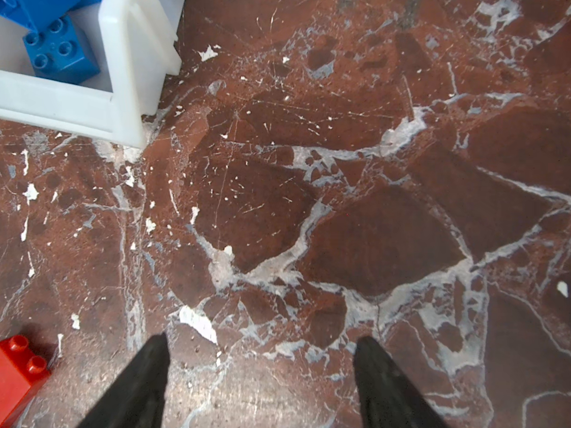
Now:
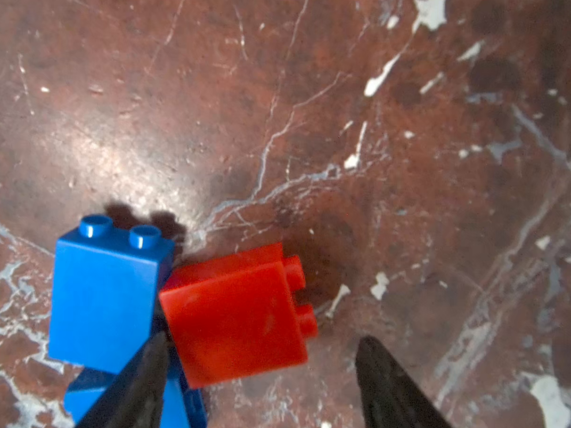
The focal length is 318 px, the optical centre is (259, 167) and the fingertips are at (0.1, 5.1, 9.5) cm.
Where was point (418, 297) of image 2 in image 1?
[96, 313]
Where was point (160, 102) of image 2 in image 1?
out of view
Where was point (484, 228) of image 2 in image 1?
[104, 259]
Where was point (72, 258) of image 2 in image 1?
out of view
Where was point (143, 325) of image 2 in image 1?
out of view
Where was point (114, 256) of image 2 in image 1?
out of view
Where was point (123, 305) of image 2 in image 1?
out of view
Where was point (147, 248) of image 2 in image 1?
out of view
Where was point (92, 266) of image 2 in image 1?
out of view
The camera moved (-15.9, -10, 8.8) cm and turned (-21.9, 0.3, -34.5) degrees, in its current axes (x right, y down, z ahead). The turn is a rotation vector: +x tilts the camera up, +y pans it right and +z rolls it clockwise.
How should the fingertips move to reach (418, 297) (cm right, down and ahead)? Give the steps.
In image 1: (96, 313)
Lens distortion: small
With the camera's turn undone = (96, 313) rotated by (21.9, -0.3, 34.5) degrees = (83, 78)
Disparity in x = 83 - 418 = -335 px
Pixels from centre = 83 - 259 = -176 px
Depth = (focal length * move right - pixels from centre * move ahead) / disparity = (318 * (-15.9) - (-176) * 8.8) / (-335) = (-5056.2 - (-1548.8)) / (-335) = -3507.4 / (-335) = 10.5 cm
Right of the camera ~ 5.3 cm
Down from the camera ~ 4.0 cm
Offset = (right, down, depth) - fingertips = (5.3, 4.0, 10.5) - (0.1, 5.1, 9.5) = (5.2, -1.1, 1.0) cm
Between the fingers? no
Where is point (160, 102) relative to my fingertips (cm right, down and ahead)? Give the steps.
In image 1: out of view, so can't triangulate
Estimated depth ~ 10.1 cm
Right of the camera ~ -3.1 cm
Down from the camera ~ -1.9 cm
Offset = (right, down, depth) - fingertips = (-3.1, -1.9, 10.1) - (0.1, 5.1, 9.5) = (-3.2, -7.0, 0.6) cm
Between the fingers? no
